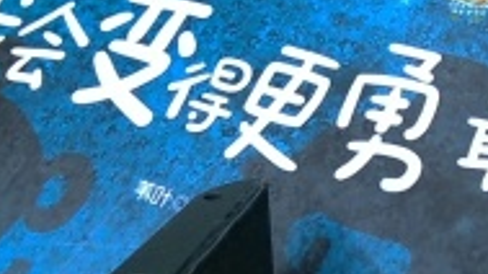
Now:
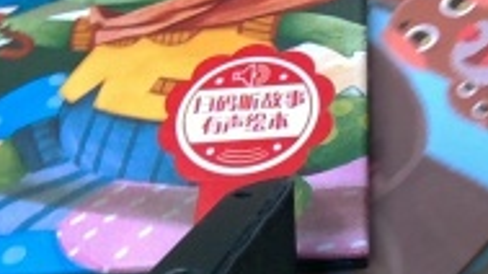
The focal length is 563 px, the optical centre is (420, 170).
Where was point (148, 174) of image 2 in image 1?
out of view
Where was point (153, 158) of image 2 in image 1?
out of view
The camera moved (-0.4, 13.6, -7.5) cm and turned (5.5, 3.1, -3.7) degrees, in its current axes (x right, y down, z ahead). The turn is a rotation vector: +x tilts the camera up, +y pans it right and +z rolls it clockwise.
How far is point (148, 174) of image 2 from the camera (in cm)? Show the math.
Match in image 1: out of view, so can't triangulate
Depth ~ 10.1 cm
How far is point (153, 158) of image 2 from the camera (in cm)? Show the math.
Match in image 1: out of view, so can't triangulate
Depth ~ 10.2 cm
